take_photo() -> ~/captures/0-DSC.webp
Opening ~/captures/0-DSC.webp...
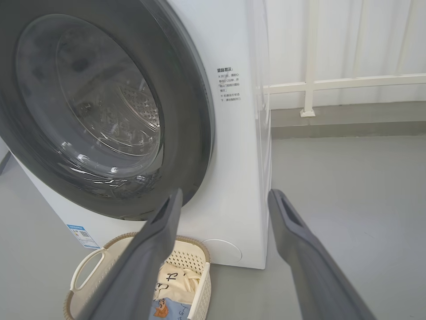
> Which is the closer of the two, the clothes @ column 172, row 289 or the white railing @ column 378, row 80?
The clothes
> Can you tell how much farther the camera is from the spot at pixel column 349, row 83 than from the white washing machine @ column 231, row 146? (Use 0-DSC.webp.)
712 millimeters
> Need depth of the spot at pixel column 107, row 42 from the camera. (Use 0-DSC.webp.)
347 millimeters
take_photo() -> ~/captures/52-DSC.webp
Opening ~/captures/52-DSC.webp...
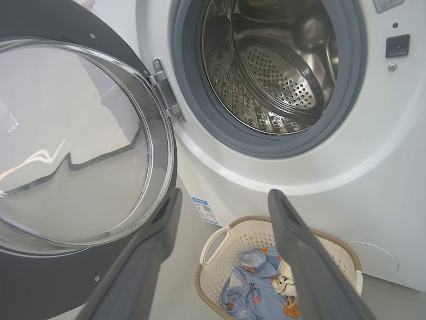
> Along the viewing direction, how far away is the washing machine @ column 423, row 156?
262 millimeters
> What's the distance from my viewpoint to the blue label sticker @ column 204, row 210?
687 millimeters
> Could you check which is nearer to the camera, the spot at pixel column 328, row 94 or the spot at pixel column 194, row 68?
The spot at pixel column 194, row 68
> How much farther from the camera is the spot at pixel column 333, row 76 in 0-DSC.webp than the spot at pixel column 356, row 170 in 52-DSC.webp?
769 millimeters
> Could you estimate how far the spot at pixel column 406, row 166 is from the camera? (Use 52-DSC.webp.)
280 millimeters
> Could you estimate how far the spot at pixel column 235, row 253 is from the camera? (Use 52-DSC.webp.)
533 millimeters
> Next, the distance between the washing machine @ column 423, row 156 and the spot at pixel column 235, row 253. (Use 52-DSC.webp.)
416 millimeters
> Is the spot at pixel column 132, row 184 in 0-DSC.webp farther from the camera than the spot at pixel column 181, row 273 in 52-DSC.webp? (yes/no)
No
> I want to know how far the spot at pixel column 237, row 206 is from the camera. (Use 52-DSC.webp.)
563 millimeters
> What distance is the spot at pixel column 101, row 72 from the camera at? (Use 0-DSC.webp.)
398 millimeters
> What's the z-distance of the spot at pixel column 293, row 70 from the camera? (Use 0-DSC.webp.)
1125 millimeters
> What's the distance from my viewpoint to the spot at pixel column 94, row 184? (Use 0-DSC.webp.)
485 millimeters
